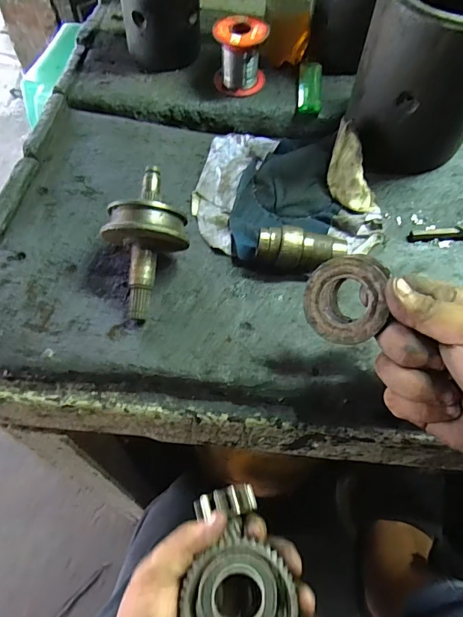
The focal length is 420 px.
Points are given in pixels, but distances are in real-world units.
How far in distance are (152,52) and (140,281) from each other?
0.277m

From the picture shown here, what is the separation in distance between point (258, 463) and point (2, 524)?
721mm

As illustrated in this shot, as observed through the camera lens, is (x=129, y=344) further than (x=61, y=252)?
No

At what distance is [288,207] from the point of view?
0.363 meters

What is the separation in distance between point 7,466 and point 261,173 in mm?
1000

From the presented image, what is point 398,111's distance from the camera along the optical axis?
34.1 centimetres

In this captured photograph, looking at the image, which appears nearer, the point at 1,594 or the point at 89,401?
the point at 89,401

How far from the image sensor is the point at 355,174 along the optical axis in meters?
0.354

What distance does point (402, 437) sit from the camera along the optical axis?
30.2 cm

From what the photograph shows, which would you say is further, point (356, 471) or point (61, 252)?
point (356, 471)

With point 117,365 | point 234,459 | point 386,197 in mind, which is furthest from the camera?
point 234,459

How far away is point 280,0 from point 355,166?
0.195m

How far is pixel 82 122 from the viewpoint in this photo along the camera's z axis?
41.7 cm

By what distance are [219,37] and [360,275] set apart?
29.9 cm

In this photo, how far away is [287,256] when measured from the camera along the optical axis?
32.2 centimetres

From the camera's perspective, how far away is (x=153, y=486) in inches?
26.07

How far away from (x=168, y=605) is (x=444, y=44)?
390mm

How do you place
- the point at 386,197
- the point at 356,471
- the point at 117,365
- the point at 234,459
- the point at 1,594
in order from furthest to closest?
the point at 1,594, the point at 356,471, the point at 234,459, the point at 386,197, the point at 117,365

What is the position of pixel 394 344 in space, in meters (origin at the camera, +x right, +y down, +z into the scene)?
(0.090, 0.020, 0.233)

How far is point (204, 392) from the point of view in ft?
0.992

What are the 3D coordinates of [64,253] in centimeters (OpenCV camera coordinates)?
(-13.6, -4.5, 34.4)

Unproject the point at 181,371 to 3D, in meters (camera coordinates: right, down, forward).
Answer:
(-0.035, 0.044, 0.296)

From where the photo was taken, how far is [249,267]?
340 mm
